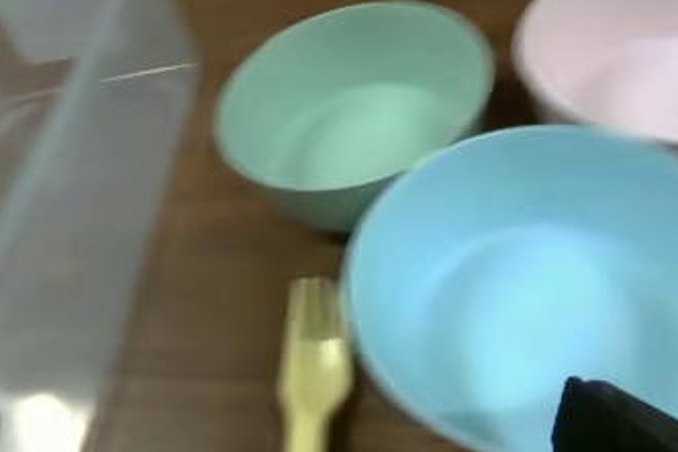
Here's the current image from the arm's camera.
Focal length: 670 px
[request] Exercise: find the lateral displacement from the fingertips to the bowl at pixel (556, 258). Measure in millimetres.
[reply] right by 114 mm
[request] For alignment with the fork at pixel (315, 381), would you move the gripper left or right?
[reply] right
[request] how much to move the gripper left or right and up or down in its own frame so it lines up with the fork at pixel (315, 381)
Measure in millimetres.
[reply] right by 20 mm, down by 102 mm
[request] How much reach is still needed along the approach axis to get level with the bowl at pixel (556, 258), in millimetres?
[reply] approximately 145 mm
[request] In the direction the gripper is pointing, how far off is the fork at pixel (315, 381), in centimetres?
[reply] approximately 11.6 cm
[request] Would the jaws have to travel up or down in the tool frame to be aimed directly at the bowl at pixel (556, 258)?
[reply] down
